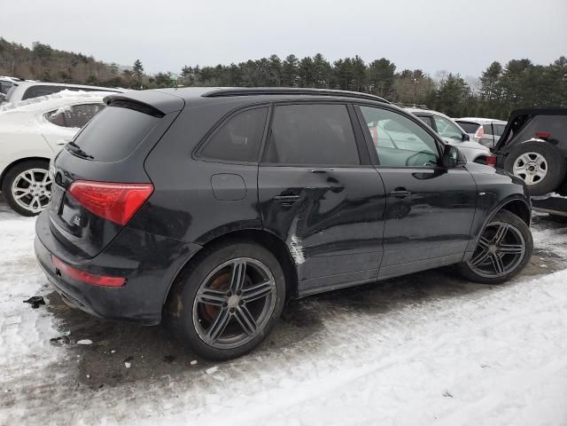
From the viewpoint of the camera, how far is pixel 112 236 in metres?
2.36

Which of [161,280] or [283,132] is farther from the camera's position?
[283,132]

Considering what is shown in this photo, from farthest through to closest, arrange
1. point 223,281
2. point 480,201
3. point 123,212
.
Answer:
1. point 480,201
2. point 223,281
3. point 123,212

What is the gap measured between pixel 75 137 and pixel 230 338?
1.92 m

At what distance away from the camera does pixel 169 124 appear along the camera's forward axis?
2.57m

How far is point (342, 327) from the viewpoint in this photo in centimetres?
337

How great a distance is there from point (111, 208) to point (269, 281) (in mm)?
1137

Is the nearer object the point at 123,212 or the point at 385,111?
the point at 123,212

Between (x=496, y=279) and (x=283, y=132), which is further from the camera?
(x=496, y=279)

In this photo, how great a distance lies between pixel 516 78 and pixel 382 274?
46.9 m

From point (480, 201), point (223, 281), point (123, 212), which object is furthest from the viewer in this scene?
point (480, 201)

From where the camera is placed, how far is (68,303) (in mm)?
2672

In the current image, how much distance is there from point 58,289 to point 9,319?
84cm

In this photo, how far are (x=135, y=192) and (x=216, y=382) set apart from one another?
1276 millimetres

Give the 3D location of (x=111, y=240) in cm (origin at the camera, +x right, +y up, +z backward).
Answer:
(-97, -15, -237)

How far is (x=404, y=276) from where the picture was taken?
4.53 meters

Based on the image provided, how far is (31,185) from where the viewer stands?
571 cm

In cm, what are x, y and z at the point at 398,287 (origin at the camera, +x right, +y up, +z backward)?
(116, -75, -424)

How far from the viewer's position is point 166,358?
284 centimetres

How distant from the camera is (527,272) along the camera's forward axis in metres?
4.81

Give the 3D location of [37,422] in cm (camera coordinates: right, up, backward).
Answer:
(-128, -109, -220)

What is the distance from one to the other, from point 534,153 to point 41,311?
20.4 ft

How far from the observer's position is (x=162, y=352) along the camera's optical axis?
2895 mm
